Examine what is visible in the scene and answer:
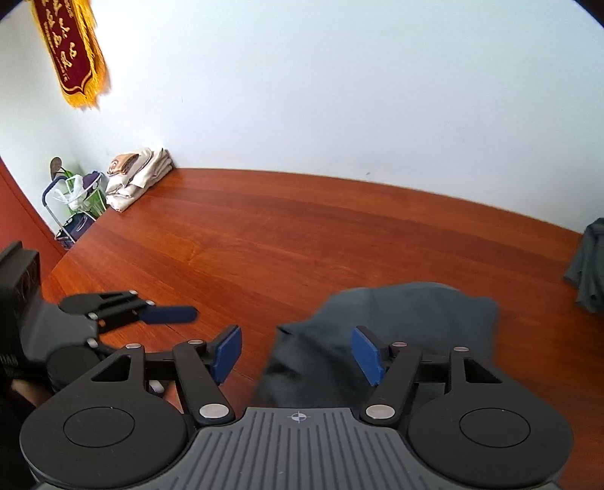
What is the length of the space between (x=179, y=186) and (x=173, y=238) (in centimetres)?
29.6

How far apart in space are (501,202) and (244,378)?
0.550 m

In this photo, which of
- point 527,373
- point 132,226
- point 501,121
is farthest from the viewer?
point 132,226

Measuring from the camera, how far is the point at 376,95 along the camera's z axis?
42.3 cm

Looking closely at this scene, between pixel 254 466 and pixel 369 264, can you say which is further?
pixel 369 264

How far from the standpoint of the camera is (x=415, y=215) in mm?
472

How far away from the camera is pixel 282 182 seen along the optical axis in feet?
2.165

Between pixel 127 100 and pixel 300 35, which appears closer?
pixel 300 35

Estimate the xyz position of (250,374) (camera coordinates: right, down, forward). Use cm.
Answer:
(-6.7, 15.2, 36.4)

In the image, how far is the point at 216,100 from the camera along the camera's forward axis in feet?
2.014

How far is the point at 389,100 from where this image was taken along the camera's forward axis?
418mm

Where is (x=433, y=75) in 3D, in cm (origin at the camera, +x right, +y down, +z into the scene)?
(21.8, -30.7, 33.7)

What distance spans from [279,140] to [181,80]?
0.356 metres

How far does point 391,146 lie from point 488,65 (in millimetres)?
257

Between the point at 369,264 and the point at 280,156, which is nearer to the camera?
the point at 369,264

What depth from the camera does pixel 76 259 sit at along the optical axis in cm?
77.0

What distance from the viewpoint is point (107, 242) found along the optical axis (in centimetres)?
75.4

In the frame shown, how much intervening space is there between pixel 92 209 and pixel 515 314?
2.169 metres

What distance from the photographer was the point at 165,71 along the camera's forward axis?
60.2 centimetres

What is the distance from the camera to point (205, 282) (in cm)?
50.6

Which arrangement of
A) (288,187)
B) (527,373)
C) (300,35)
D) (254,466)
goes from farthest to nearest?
(288,187) → (300,35) → (527,373) → (254,466)

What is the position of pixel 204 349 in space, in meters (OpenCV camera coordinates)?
(-0.034, 0.030, 0.093)

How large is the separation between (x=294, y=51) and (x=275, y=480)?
592 mm
